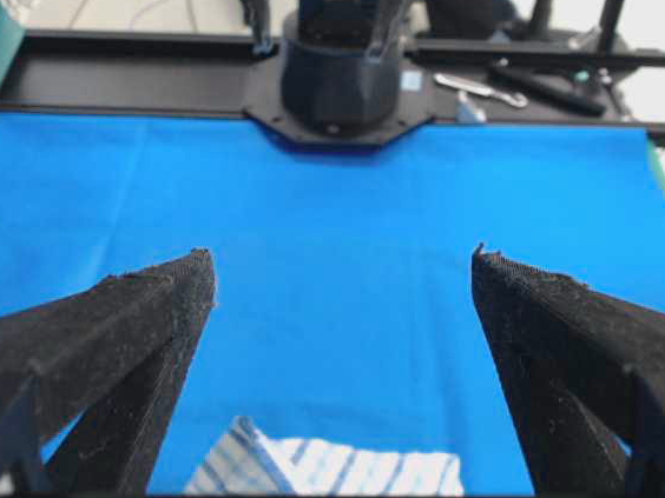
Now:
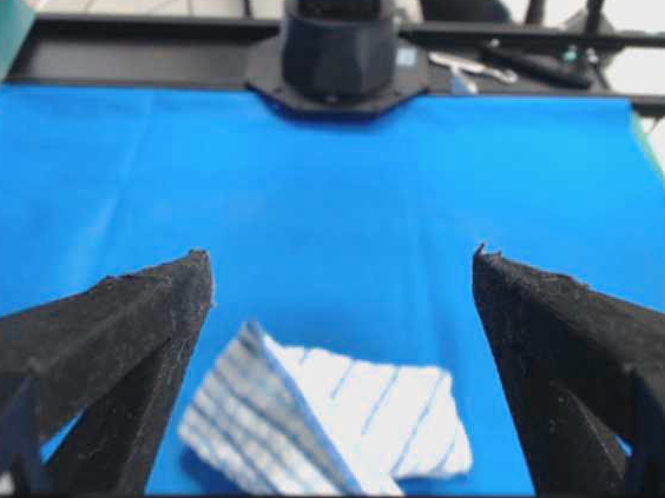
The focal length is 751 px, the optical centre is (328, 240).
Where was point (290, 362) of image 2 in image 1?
[285, 460]
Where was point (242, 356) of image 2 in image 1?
[234, 450]
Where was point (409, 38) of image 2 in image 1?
[414, 58]
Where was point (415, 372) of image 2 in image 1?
[423, 458]
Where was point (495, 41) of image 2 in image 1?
[504, 61]
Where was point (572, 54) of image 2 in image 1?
[584, 74]
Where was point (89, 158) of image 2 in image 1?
[77, 196]
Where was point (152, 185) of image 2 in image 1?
[144, 227]
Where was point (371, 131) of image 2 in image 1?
[375, 164]
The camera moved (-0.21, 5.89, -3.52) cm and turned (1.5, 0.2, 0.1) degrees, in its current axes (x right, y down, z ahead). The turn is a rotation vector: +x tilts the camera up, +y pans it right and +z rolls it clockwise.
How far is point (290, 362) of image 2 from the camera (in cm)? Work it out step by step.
Same point in image 1: (285, 460)
Lens distortion: small
With the camera's turn undone = (285, 460) rotated by (-1.5, -0.2, -0.1) degrees = (282, 482)
Disparity in y = 482 − 362 = 120 px
Pixels from centre = 482 − 240 = 242 px
Depth = (focal length × move down − pixels from centre × move ahead) / disparity = (751 × 5.89 − 242 × (-3.52)) / 120 = (4423.39 − (-851.84)) / 120 = 5275.23 / 120 = 44.0 cm
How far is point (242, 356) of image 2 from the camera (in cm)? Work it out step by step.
Same point in image 1: (234, 450)
Lens distortion: small
With the camera's turn undone = (234, 450) rotated by (-1.5, -0.2, -0.1) degrees = (231, 472)
Disparity in y = 472 − 356 = 116 px
Pixels from centre = 472 − 240 = 232 px
Depth = (focal length × move down − pixels from centre × move ahead) / disparity = (751 × 5.89 − 232 × (-3.52)) / 116 = (4423.39 − (-816.64)) / 116 = 5240.03 / 116 = 45.2 cm
